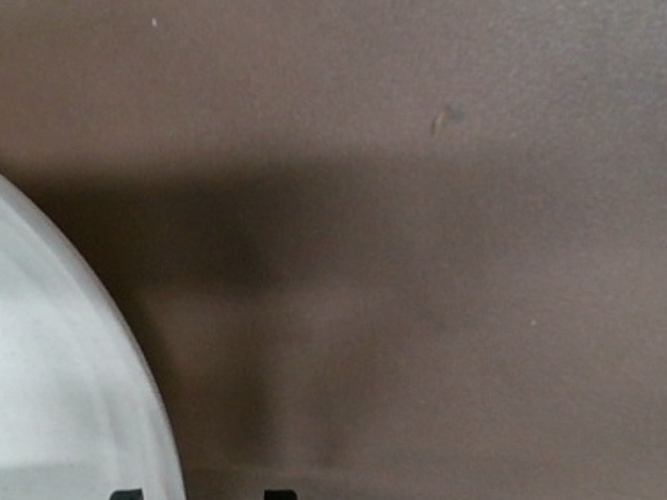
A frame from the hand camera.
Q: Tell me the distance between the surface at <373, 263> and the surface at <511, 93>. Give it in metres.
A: About 0.042 metres, straight-line.
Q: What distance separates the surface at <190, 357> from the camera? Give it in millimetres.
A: The surface at <190, 357> sits about 157 millimetres away.
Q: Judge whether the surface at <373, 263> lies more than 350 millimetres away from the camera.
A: no
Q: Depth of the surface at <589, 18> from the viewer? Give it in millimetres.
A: Roughly 132 millimetres.
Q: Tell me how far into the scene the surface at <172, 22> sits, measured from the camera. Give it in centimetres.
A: About 14.2 centimetres from the camera.
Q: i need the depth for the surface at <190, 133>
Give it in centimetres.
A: 14.6 centimetres from the camera.
